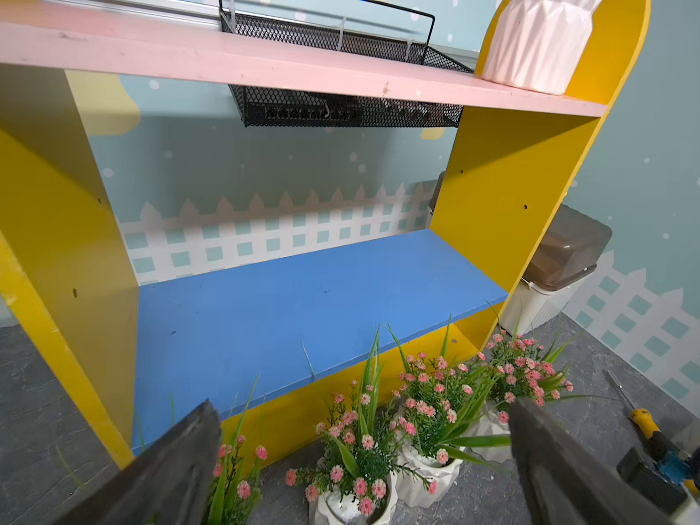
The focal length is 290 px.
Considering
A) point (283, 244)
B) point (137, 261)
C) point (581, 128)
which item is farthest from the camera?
point (283, 244)

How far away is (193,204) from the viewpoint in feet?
1.82

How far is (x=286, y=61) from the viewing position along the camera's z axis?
0.15 meters

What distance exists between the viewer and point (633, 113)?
51.9 centimetres

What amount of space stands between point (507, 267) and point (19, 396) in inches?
27.50

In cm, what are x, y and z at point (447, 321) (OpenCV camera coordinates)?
(13.6, 7.6, 40.4)

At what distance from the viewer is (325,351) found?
0.34 metres

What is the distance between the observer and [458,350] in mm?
532

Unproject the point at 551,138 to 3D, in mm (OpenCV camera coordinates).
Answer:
(260, -149, 363)

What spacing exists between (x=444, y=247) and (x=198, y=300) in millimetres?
411

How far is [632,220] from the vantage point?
548mm

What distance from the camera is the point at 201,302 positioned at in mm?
375

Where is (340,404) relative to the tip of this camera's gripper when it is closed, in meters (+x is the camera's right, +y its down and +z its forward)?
(-0.014, 0.087, 0.208)

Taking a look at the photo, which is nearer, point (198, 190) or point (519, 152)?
point (519, 152)

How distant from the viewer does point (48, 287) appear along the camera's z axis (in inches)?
6.55

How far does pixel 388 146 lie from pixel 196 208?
42.7 cm

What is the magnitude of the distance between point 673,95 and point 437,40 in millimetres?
420

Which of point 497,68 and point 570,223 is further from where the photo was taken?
point 570,223

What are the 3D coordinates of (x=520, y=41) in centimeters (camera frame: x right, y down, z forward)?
(16.5, -20.0, 27.2)

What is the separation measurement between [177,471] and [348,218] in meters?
0.68

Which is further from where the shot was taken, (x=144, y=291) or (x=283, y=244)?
(x=283, y=244)

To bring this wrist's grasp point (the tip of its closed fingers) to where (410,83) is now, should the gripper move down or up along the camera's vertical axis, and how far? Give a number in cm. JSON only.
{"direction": "up", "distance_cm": 15.7}

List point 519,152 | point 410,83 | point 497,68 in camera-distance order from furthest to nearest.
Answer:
point 519,152
point 497,68
point 410,83

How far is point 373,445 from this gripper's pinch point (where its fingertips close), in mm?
192

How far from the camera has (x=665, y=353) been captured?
54.2 centimetres

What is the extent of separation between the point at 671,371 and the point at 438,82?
0.72 meters

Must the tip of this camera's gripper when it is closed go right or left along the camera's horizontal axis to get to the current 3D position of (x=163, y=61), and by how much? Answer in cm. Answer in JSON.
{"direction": "left", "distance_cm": 8.4}
